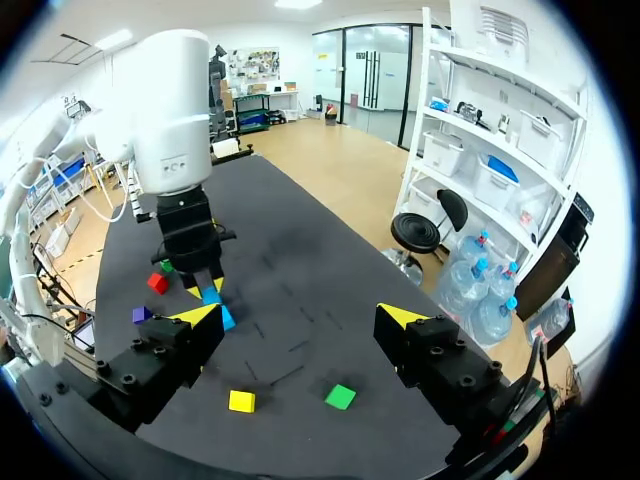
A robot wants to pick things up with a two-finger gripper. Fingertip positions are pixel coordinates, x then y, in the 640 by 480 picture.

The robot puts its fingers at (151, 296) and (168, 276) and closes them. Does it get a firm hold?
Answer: Yes

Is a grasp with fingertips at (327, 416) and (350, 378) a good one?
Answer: Yes

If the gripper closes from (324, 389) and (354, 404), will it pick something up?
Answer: Yes

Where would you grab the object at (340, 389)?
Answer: [[323, 389], [355, 404]]

